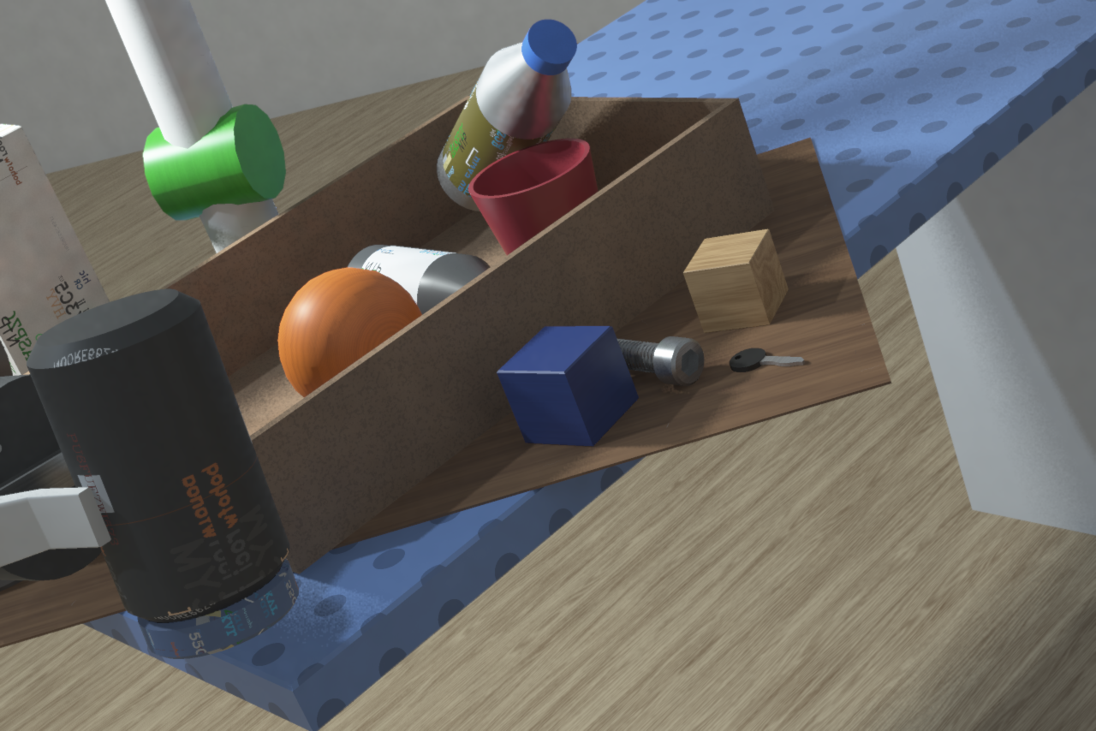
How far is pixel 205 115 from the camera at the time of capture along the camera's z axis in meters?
1.17

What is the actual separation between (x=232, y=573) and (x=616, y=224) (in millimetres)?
427

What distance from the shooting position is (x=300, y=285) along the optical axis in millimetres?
1192

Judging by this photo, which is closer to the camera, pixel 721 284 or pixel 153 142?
pixel 721 284

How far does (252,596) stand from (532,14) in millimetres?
3646

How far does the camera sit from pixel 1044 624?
1.82 metres

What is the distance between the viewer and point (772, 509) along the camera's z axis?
2180 mm

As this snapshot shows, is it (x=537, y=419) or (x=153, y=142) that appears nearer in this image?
(x=537, y=419)

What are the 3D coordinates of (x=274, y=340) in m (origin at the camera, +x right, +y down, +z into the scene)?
(-0.177, -0.016, 1.184)

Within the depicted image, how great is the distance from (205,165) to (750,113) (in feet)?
1.24

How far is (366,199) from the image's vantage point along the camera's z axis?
1218 mm

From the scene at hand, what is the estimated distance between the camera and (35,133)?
15.722ft

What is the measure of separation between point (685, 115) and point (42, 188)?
0.40 m

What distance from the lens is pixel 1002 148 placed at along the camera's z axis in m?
1.13

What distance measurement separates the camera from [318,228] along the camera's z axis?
1.20m

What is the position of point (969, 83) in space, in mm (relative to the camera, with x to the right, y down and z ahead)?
(272, -182, 1179)

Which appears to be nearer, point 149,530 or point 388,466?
point 149,530

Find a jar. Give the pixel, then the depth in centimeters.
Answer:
(167, 471), 63.7 centimeters

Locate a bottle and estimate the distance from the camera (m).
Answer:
(509, 106), 1.085 m
